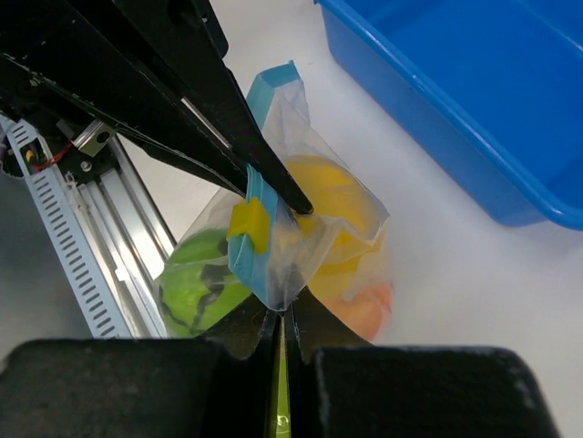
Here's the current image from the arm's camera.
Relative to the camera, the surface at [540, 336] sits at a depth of 36 cm.
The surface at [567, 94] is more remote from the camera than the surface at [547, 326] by 7 cm.
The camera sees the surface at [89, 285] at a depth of 42 cm.
